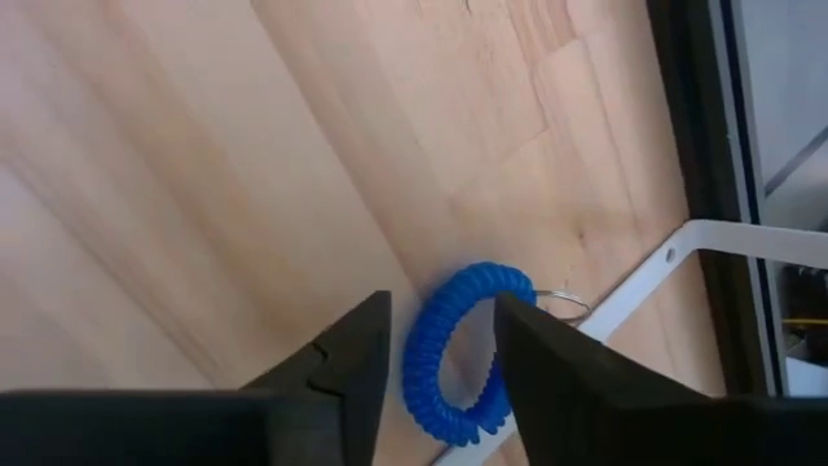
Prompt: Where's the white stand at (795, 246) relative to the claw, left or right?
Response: right

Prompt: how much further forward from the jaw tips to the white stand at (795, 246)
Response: 4.6 centimeters

